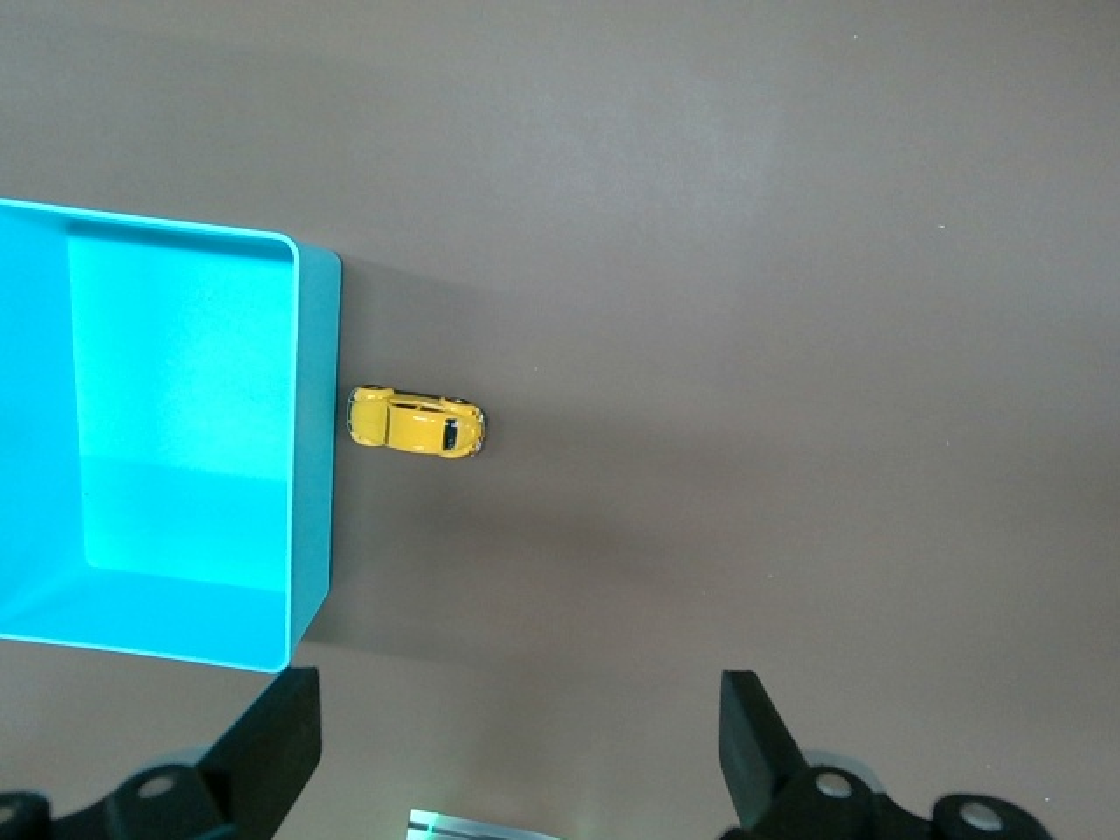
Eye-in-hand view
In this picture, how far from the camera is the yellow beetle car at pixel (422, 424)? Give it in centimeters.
About 52.4 centimeters.

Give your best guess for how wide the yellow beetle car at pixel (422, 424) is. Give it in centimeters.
About 4.8 centimeters.

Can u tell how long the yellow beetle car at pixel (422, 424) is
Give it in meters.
About 0.112 meters.

